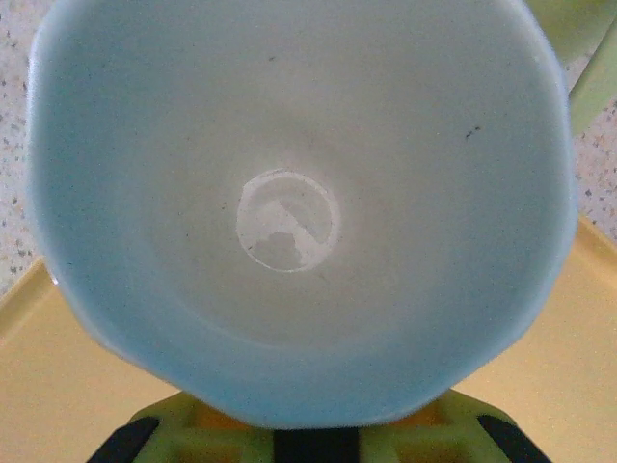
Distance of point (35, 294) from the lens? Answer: 16.0 centimeters
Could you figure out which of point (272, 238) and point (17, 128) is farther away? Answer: point (17, 128)
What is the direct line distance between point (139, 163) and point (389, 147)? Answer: 5.6 centimeters
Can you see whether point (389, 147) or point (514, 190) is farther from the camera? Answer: point (389, 147)
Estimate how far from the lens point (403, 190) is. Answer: 9.2 centimeters
